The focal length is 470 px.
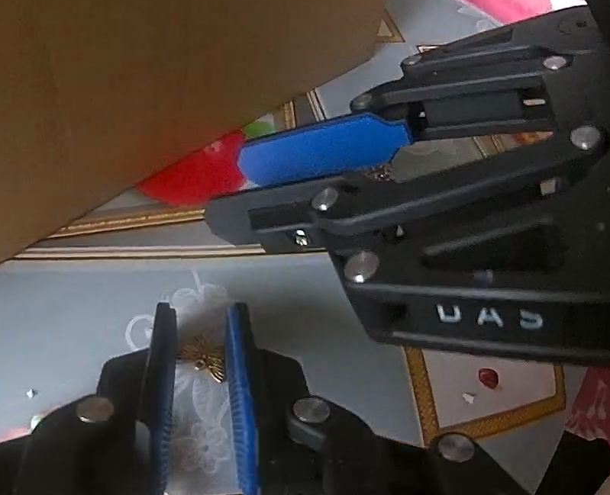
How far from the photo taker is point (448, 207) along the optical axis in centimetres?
8.9

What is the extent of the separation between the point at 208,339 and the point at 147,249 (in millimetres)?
34

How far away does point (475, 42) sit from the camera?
133mm

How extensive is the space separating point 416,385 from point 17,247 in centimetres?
12.2

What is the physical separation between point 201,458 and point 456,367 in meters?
0.077

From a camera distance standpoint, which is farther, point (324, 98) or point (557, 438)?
point (324, 98)

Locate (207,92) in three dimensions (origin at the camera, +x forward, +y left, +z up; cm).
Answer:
(14.1, 3.0, 4.9)

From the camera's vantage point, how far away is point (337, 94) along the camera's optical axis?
200 millimetres

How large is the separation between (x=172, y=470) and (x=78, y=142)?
88mm

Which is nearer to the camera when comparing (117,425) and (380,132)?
(117,425)

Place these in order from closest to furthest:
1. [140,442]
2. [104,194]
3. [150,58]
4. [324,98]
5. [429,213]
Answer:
[140,442] → [429,213] → [150,58] → [104,194] → [324,98]

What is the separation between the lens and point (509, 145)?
0.659ft

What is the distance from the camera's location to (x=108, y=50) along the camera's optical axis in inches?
3.85

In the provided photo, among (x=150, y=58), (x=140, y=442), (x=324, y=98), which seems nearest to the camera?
(x=140, y=442)

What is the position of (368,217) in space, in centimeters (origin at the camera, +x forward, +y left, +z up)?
(9.5, -1.3, 0.6)

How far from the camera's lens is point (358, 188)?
0.342 ft

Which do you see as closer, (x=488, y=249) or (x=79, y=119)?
(x=488, y=249)

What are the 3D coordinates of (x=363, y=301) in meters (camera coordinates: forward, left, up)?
(0.084, -0.011, -0.010)

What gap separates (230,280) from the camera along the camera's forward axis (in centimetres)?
13.4

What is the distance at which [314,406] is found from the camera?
0.265 ft

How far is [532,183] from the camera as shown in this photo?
0.081 meters

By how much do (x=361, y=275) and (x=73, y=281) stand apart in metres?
0.085
